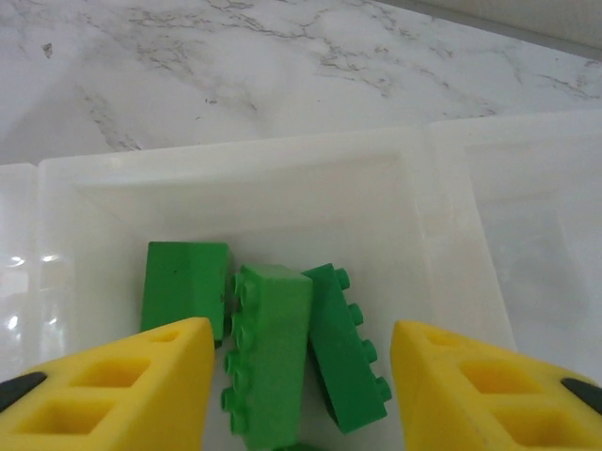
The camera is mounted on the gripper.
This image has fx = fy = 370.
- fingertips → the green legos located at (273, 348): 4 cm
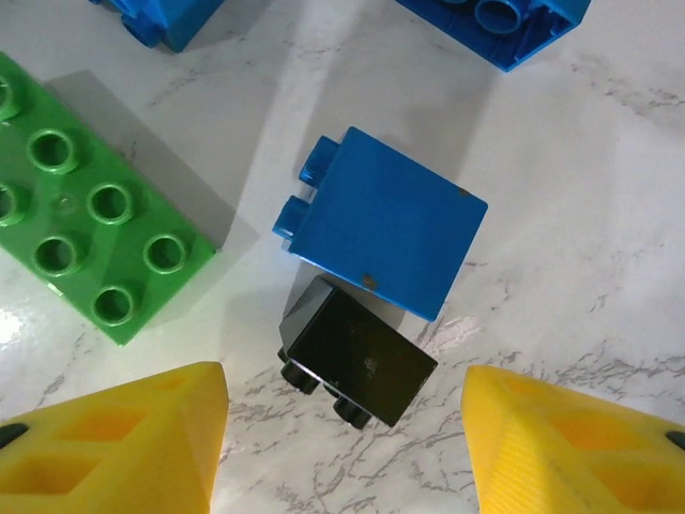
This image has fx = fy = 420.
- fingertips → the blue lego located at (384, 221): 4 cm
